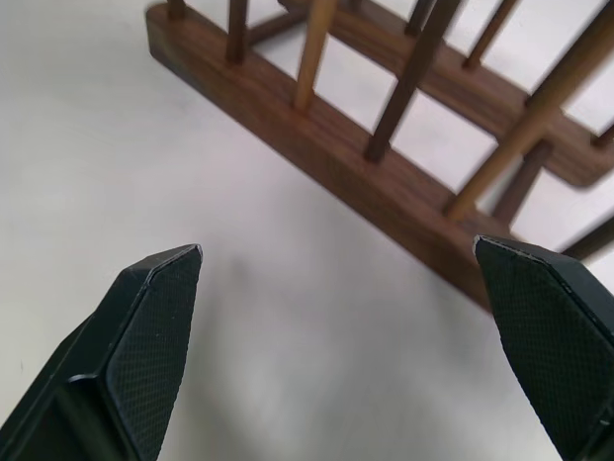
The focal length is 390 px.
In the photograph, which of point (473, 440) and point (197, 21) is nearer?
point (473, 440)

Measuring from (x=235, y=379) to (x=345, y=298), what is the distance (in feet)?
0.145

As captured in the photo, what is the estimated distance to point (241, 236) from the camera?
138 mm

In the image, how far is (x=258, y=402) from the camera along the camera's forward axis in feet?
0.355

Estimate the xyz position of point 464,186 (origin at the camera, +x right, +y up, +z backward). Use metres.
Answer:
(0.053, 0.015, -0.132)

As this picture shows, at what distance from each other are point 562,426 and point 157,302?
0.249ft

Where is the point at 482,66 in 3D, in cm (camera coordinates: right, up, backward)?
(9.1, 8.5, -20.3)

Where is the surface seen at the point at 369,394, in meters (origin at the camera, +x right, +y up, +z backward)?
(0.018, -0.048, -0.115)

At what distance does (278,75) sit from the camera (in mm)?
167

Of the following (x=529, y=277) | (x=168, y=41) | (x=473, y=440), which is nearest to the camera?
(x=529, y=277)

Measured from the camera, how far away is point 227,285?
0.126 m

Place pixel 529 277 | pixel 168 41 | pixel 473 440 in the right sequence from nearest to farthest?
pixel 529 277, pixel 473 440, pixel 168 41

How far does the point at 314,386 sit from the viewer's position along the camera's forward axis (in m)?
0.114

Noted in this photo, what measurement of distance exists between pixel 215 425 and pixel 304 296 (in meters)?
0.047

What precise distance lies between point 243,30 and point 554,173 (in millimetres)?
163

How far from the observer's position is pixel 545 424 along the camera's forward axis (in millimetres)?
74

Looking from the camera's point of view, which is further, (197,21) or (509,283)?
(197,21)

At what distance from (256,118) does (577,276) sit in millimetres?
128

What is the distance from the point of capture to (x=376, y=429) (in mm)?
110

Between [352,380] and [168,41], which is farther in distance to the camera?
[168,41]

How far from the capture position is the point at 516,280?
84mm

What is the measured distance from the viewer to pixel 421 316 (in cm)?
13.4

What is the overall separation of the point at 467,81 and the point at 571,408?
0.172m
